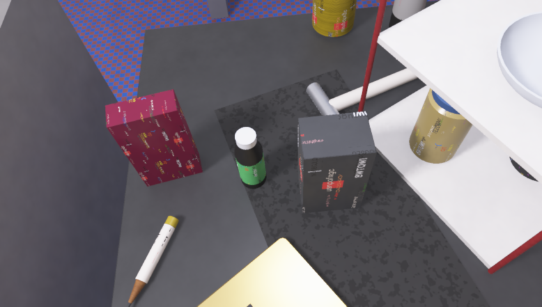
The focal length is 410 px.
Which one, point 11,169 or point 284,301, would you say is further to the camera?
point 11,169

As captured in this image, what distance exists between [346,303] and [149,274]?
0.950ft

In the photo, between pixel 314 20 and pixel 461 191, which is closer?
pixel 461 191

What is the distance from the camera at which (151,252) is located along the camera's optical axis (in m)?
0.618

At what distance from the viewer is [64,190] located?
0.794 meters

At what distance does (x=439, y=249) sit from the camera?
2.008 ft

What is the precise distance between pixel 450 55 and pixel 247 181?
34.7 cm

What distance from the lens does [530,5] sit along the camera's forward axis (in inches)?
21.96

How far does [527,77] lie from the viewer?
48.8 cm

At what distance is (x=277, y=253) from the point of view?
611 mm

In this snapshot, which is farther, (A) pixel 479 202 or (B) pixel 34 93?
(B) pixel 34 93

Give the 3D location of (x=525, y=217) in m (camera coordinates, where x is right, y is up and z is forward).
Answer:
(0.385, -0.096, 0.621)

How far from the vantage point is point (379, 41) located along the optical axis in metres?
0.546

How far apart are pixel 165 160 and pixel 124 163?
0.535 m

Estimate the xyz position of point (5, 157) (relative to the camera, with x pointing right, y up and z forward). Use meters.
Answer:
(-0.408, -0.005, 0.630)

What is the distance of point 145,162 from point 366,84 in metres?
0.361

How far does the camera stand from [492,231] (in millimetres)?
612
